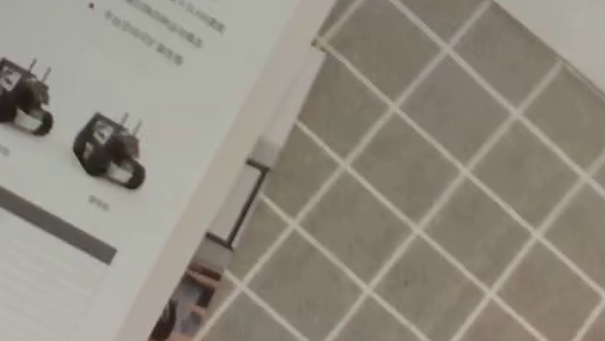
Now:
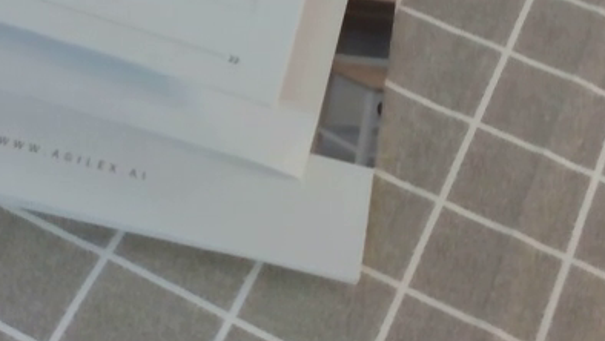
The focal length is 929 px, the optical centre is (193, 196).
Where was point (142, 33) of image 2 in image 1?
out of view
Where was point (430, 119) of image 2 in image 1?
out of view
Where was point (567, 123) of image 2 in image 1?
out of view
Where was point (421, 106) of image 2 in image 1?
out of view
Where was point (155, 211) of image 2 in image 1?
out of view
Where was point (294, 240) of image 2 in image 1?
out of view
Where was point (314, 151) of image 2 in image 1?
out of view
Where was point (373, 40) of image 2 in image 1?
out of view
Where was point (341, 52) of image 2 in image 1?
out of view
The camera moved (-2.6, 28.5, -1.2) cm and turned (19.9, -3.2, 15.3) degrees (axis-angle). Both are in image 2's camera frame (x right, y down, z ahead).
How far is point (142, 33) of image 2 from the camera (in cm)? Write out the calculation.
In image 1: out of view, so can't triangulate
Depth by eye ≈ 30.9 cm
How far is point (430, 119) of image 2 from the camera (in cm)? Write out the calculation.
In image 1: out of view, so can't triangulate
Depth by eye ≈ 36.4 cm
